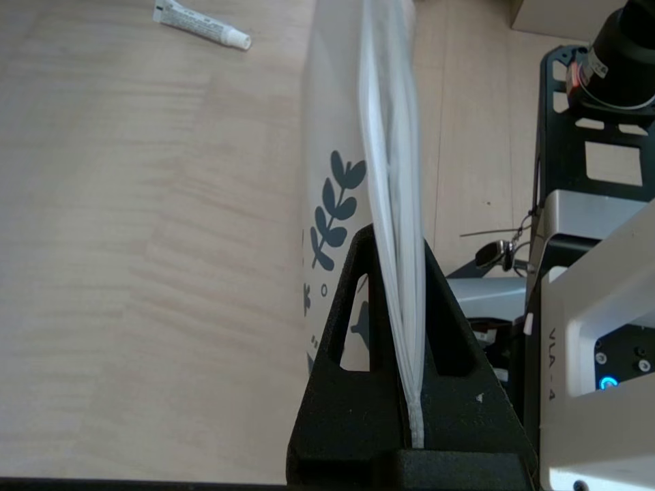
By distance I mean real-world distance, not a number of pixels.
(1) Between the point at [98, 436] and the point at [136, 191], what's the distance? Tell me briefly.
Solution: Estimated: 13.2 centimetres.
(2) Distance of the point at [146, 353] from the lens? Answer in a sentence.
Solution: The depth is 22.0 centimetres.
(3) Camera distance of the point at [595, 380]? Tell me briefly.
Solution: Estimated at 37.3 centimetres.
